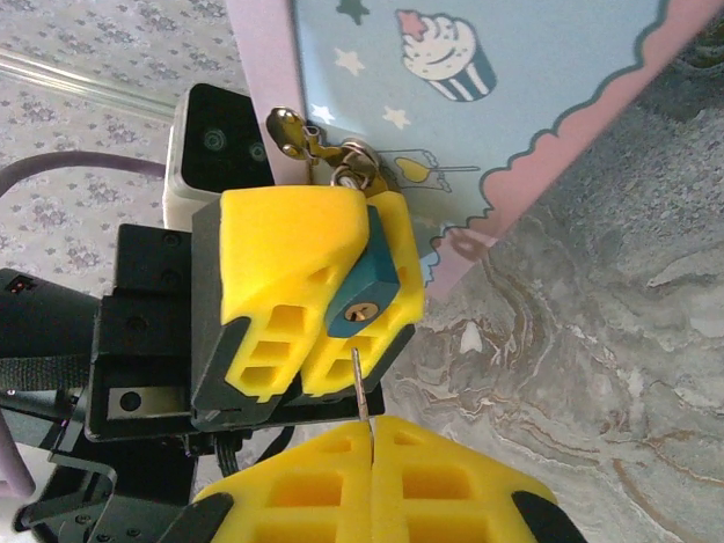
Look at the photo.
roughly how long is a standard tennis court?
about 24 m
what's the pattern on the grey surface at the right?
swirly marble veining
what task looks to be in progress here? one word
Unlocking
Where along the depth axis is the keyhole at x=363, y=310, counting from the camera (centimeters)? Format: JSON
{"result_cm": 9.9}
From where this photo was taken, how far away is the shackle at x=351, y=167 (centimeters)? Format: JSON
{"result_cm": 10.8}
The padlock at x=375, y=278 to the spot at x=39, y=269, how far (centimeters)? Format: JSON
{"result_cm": 79.9}
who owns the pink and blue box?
Can't tell who owns it from the photo.
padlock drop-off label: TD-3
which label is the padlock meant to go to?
TD-3
